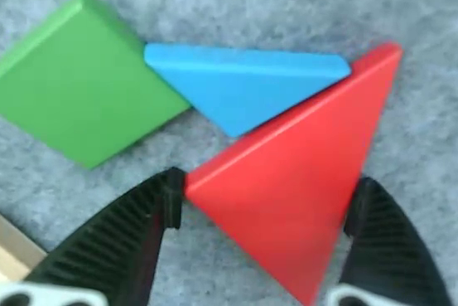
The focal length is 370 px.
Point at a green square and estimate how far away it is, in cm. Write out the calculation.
Location: (75, 84)
Edge pixels: (28, 34), (123, 148)
Span in pixels = √((123 - 28)² + (148 - 34)²) = 148 px
Real span ≈ 3.4 cm
Distance = focal length × real span / span in pixels = 370 × 3.4 / 148 = 8.5 cm
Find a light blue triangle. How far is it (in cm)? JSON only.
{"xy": [239, 88], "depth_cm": 8.8}
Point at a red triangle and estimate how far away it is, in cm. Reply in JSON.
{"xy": [277, 190], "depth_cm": 10.5}
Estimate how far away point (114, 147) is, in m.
0.095
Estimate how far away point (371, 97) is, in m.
0.092
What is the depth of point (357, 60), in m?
0.095
